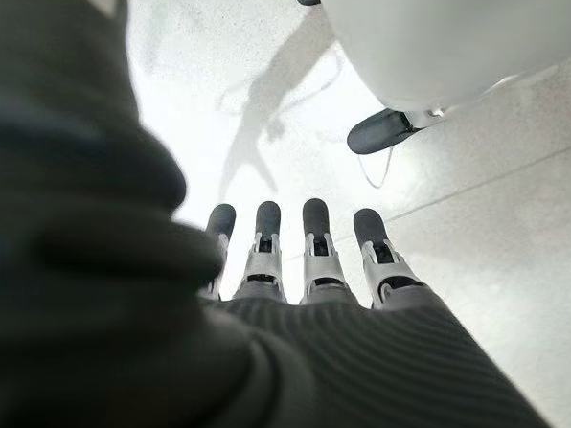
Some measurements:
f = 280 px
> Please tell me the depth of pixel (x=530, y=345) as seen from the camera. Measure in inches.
21.4 in
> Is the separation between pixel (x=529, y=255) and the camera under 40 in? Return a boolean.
true
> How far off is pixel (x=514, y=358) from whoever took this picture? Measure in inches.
21.7 in
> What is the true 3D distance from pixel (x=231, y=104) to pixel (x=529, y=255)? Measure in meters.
0.628 m
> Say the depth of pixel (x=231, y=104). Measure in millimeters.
599 mm
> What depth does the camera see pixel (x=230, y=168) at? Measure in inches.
24.3 in
